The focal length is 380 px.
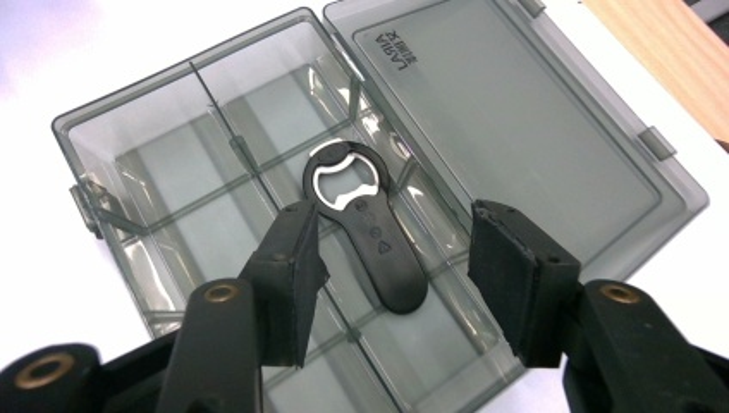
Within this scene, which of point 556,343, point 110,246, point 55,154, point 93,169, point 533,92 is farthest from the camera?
point 533,92

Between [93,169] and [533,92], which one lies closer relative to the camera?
[93,169]

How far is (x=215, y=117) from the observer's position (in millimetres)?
210

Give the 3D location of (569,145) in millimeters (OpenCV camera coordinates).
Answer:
(123, -36, 223)

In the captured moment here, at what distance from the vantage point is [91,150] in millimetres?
183

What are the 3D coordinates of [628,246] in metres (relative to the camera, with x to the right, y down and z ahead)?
(0.148, 0.023, 0.208)

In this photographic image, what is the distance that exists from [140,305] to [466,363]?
0.15 meters

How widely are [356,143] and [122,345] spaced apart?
152 millimetres

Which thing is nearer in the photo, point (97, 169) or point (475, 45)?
point (97, 169)

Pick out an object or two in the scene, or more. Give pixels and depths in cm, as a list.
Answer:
- opener [365,228]: 18.8 cm

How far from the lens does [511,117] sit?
0.739 ft

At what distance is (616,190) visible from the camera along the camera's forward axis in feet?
0.71

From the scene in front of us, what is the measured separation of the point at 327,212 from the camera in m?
0.19

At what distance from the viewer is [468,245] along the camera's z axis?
0.657 ft

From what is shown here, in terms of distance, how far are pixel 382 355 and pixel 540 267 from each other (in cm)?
12.9

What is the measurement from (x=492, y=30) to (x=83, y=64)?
249 millimetres

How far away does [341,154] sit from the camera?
203 millimetres

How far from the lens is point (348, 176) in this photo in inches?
8.13
